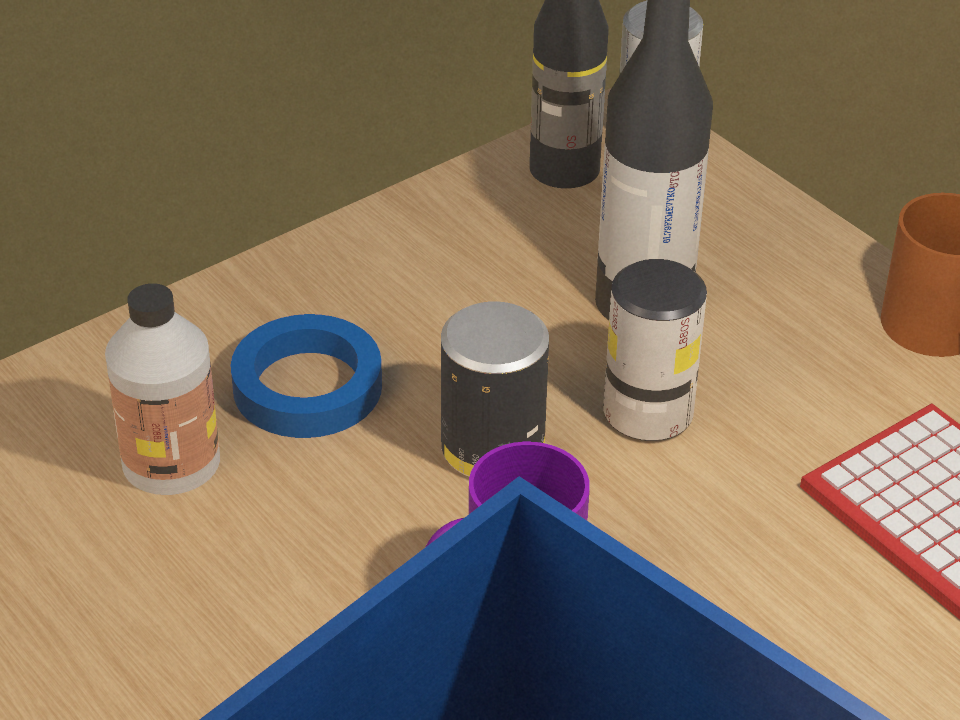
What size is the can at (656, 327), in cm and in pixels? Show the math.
True span ≈ 13.3 cm
Opposite edges: (648, 440), (661, 259)
Apparent span = sqrt((661 - 648)^2 + (440 - 259)^2) = 181 px
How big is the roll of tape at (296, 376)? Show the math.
True span ≈ 10.8 cm
Opposite edges: (232, 376), (381, 376)
Apparent span = 381 - 232 = 149 px
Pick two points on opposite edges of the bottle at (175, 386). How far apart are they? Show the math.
True span ≈ 6.8 cm
Opposite edges: (111, 396), (211, 381)
Apparent span = sqrt((211 - 111)^2 + (396 - 381)^2) = 101 px
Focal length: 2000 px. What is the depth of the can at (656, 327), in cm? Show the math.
Distance = focal length * true span / apparent span = 2000 * 13.3 / 181 = 147.0 cm
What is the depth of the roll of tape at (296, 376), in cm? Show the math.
Distance = focal length * true span / apparent span = 2000 * 10.8 / 149 = 145.0 cm
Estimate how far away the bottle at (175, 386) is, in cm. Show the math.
Distance = focal length * true span / apparent span = 2000 * 6.8 / 101 = 134.7 cm
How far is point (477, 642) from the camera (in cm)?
113.5
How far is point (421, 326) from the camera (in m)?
1.534
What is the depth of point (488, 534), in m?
1.084
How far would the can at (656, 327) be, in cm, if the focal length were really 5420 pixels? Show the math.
Distance = focal length * true span / apparent span = 5420 * 13.3 / 181 = 398.3 cm
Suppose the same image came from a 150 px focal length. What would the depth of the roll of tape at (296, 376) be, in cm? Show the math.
Distance = focal length * true span / apparent span = 150 * 10.8 / 149 = 10.9 cm
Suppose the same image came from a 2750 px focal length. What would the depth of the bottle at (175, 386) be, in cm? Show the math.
Distance = focal length * true span / apparent span = 2750 * 6.8 / 101 = 185.1 cm
